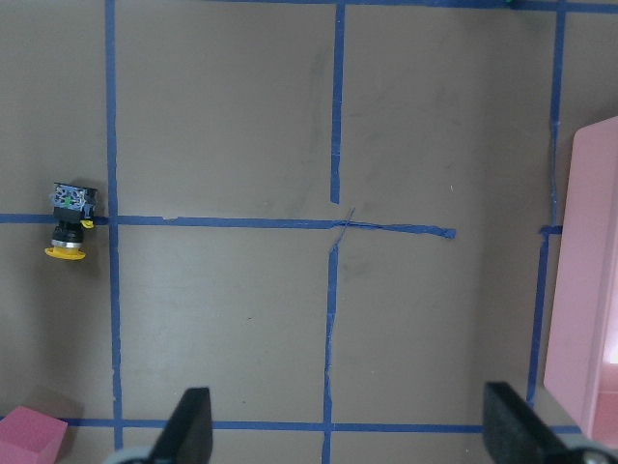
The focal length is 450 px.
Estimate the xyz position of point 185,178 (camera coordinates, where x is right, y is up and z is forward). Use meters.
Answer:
(-0.134, 0.060, 0.485)

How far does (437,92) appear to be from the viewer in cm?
47.6

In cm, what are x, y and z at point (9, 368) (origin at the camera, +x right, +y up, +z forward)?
(-34.4, -15.4, 50.9)

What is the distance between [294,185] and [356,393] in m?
0.250

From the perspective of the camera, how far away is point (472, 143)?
48.3 centimetres

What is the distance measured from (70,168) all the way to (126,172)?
0.060 metres

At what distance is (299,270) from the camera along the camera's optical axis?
49.8 centimetres

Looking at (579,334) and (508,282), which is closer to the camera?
(579,334)

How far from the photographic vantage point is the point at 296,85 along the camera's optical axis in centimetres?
47.4

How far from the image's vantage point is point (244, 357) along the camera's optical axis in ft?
1.674

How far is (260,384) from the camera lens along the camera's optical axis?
0.514m

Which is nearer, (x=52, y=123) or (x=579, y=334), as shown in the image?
(x=579, y=334)

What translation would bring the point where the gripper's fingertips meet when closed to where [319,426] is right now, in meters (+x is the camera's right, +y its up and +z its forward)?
(-0.002, -0.167, 0.361)

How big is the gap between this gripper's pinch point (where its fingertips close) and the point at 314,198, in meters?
0.342

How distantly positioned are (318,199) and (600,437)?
15.59 inches

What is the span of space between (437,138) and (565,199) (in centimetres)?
15.7

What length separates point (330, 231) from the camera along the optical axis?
0.494 metres

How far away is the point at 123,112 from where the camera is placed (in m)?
0.475

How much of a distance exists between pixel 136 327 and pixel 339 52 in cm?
37.3

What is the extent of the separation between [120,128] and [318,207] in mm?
227

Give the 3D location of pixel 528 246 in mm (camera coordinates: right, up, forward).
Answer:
(243, -14, 497)

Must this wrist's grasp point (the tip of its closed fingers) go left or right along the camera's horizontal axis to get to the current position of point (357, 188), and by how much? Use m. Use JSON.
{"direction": "right", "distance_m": 0.039}

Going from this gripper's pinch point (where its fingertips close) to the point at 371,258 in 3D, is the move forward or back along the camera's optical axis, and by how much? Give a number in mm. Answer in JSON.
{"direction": "forward", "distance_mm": 337}

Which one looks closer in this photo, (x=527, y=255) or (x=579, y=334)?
(x=579, y=334)

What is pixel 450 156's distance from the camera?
1.590 ft
